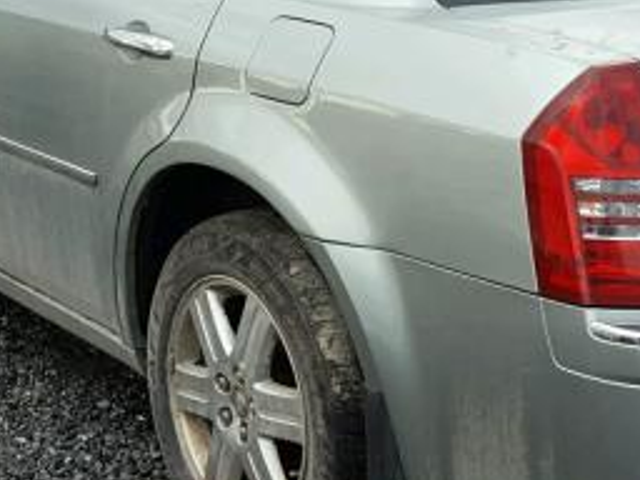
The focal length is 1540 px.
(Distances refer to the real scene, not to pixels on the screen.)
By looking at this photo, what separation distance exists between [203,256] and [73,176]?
1.75 ft

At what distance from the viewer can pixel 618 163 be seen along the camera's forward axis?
2419 millimetres

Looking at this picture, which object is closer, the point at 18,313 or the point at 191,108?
the point at 191,108

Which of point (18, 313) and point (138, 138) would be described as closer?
point (138, 138)

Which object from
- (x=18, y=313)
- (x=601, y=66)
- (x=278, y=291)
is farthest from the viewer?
(x=18, y=313)

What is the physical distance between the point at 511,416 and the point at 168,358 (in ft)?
3.34

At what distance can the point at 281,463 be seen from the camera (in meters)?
3.12

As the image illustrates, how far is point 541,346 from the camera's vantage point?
2479 mm

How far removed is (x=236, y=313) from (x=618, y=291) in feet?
3.35

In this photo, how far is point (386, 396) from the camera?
2.78m

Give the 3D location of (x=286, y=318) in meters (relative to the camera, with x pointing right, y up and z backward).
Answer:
(-0.06, -0.15, -2.93)

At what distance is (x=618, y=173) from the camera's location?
2415mm

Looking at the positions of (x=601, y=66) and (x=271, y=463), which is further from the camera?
(x=271, y=463)

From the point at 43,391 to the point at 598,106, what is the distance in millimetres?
2238

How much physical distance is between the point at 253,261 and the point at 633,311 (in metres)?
0.87

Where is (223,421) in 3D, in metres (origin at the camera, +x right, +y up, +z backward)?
(-0.20, -0.38, -3.22)

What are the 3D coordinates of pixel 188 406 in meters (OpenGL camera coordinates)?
(-0.28, -0.36, -3.32)

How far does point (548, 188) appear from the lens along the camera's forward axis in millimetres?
2438

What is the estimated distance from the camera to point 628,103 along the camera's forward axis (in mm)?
2436

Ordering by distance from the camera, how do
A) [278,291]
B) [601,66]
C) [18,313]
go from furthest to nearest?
[18,313] > [278,291] > [601,66]

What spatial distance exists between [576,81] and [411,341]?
1.83 ft

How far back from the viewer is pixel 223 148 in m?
3.01

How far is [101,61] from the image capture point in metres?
3.42
